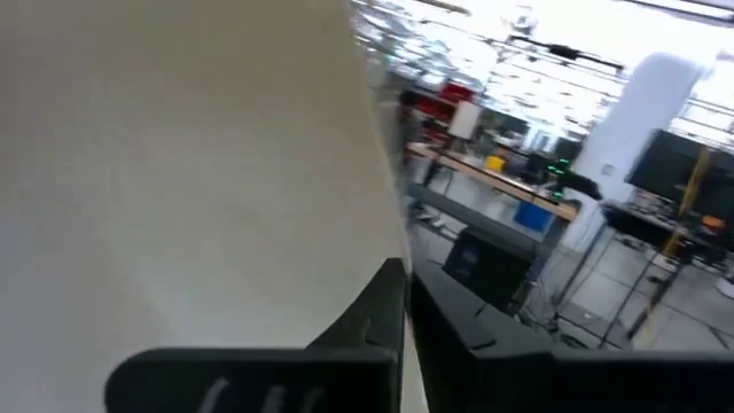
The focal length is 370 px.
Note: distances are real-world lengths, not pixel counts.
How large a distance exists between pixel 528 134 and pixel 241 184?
3.42m

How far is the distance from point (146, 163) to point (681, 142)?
311.0 centimetres

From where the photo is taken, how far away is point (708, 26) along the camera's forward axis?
2697 mm

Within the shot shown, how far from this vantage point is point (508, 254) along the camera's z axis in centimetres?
243.4

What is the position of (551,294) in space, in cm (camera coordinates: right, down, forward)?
(138.3, 65.3, 281.4)

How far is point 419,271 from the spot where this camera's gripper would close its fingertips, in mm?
16

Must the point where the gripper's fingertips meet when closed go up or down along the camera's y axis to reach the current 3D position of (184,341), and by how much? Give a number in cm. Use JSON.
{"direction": "down", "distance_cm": 3.5}

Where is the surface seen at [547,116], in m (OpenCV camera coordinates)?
(1.515, -0.776, 3.141)

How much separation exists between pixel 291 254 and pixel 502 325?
0.328 ft

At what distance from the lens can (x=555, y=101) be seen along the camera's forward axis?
3.11m

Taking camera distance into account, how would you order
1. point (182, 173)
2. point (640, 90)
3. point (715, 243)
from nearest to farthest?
1. point (182, 173)
2. point (715, 243)
3. point (640, 90)

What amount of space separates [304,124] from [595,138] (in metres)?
3.48

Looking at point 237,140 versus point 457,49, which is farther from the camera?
point 457,49

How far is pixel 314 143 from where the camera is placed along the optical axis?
14.7cm

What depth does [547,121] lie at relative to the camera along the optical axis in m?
3.15

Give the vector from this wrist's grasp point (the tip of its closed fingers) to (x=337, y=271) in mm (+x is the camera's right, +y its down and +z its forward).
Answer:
(-23, 7, 41)

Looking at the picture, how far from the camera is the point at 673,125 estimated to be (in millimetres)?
2843

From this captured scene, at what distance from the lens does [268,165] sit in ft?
0.48

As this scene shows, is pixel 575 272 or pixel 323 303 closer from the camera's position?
pixel 323 303

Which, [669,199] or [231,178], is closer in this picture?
[231,178]

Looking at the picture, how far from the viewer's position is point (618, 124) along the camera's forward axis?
2956 millimetres

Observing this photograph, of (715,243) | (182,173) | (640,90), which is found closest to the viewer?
(182,173)

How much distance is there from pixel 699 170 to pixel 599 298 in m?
1.12

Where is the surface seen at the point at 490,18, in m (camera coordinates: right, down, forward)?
(1.023, -1.591, 3.116)

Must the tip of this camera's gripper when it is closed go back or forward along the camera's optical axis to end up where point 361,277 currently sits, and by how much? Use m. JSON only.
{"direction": "forward", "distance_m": 0.041}

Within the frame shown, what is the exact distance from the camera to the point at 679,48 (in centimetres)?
277.2

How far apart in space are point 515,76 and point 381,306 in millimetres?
3528
